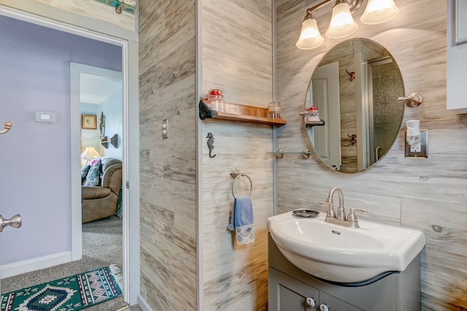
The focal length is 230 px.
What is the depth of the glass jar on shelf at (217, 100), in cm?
123.6
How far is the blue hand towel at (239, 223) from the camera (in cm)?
134.9
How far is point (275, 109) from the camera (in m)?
1.548
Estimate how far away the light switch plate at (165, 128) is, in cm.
158.0
